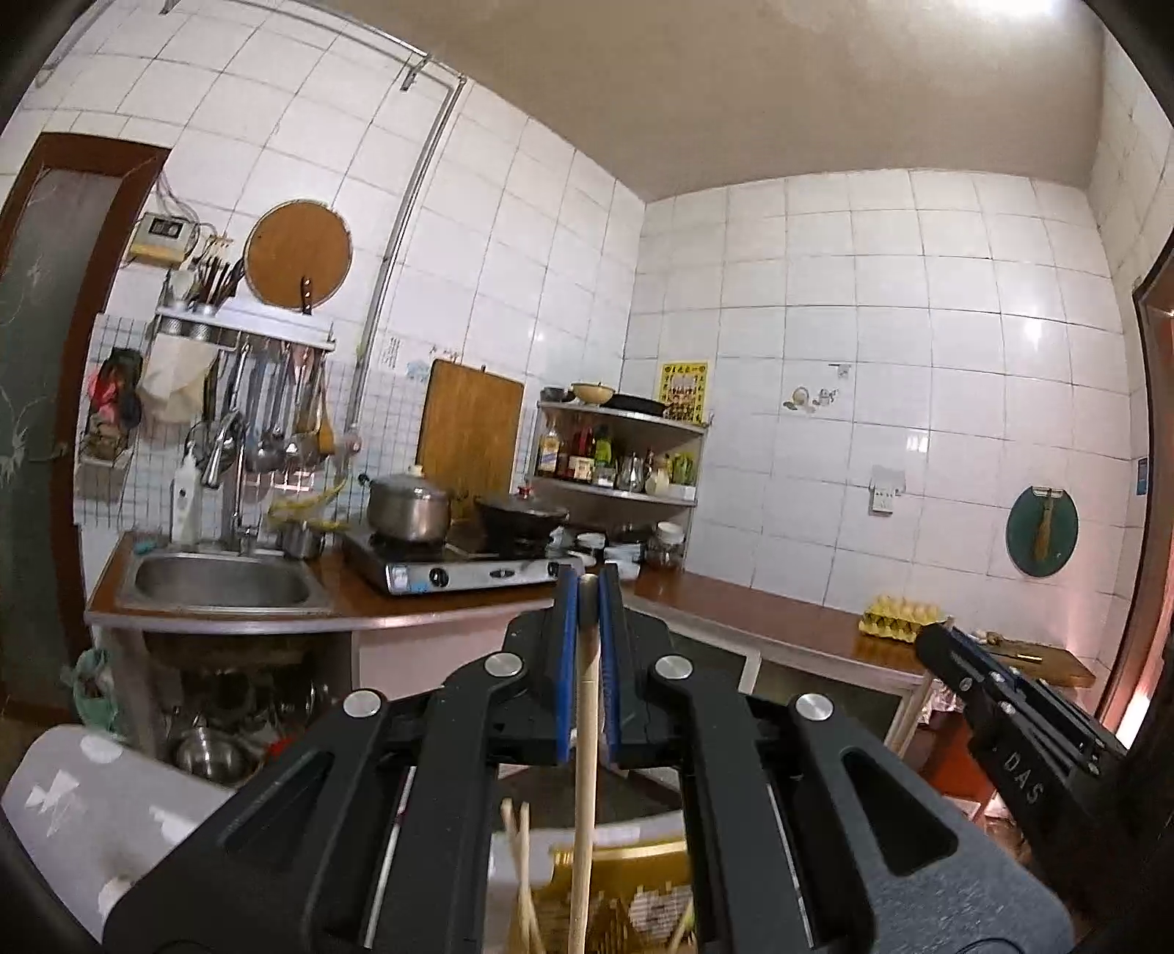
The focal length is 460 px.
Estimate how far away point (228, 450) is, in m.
0.93
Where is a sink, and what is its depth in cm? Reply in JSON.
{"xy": [220, 584], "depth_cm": 76.0}
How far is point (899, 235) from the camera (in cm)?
141.2
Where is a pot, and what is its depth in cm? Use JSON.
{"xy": [408, 506], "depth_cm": 112.5}
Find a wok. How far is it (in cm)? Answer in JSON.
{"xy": [520, 518], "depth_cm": 140.0}
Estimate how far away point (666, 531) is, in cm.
189.5
